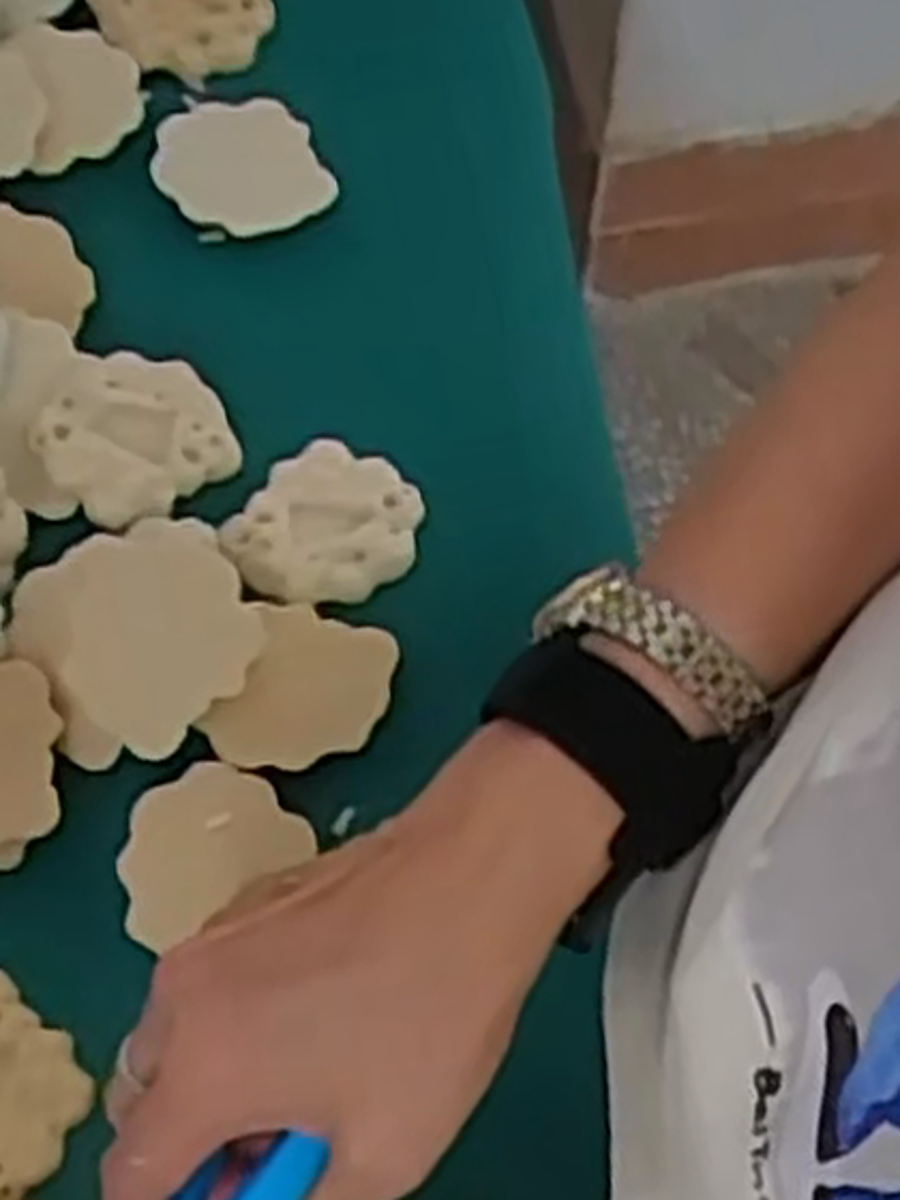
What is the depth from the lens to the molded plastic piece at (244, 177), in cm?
59.1
